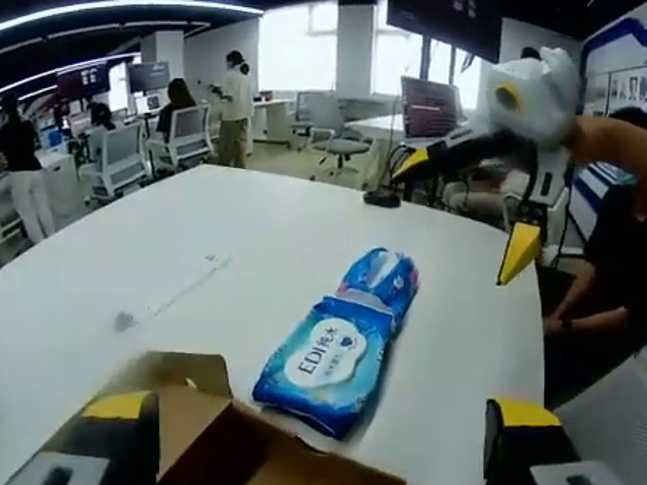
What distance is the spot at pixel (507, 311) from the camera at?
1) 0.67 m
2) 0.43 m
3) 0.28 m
2)
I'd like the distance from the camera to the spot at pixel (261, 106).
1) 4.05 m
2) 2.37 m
1)
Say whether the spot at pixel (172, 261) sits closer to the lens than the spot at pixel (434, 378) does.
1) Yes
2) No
2)
